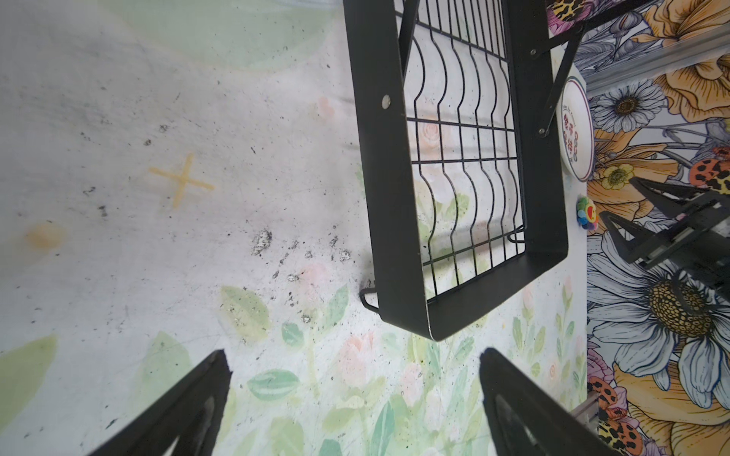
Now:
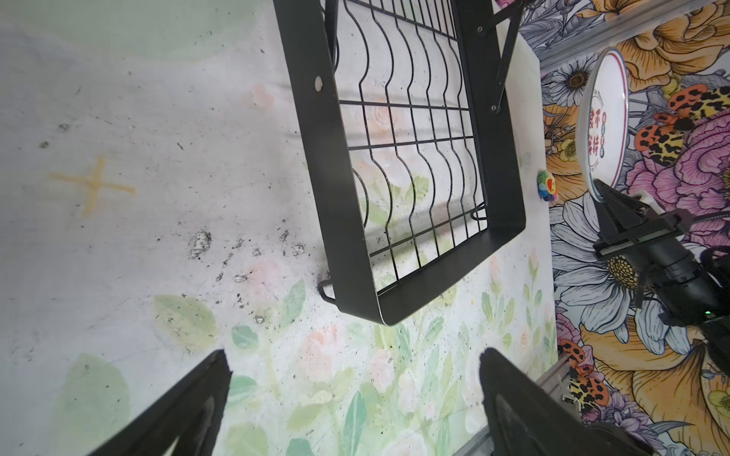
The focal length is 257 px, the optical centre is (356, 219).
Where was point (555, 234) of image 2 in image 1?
[592, 264]
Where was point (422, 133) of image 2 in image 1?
[467, 151]
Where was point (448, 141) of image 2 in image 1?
[493, 161]
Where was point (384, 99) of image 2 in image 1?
[435, 117]
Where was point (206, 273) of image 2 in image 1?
[265, 269]
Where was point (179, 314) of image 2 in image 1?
[240, 305]
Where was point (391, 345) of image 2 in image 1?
[422, 359]
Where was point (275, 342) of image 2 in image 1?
[318, 342]
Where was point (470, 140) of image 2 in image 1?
[513, 161]
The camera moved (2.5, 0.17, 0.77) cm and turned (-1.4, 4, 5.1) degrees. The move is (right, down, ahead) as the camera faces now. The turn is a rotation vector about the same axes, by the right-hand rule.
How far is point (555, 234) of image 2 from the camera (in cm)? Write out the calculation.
In image 1: (592, 264)
Lens distortion: small
Without the rotation = (592, 264) rotated by (1.4, -4, -5.1) degrees = (563, 236)
Parallax in x = 563 − 555 = 8 px, too small to triangulate
Estimated depth ≈ 68.2 cm
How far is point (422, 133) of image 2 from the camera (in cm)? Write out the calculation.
In image 1: (467, 151)
Lens distortion: small
Without the rotation = (467, 151) rotated by (1.4, -4, -5.1) degrees = (440, 137)
Parallax in x = 440 − 422 = 18 px
Pixels from centre = 440 − 356 = 84 px
Depth = (focal length × move right − pixels from centre × move ahead) ÷ parallax = (257 × 2.5 − 84 × 0.77) ÷ 18 = (642.5 − 64.68) ÷ 18 = 577.82 ÷ 18 = 32.1 cm
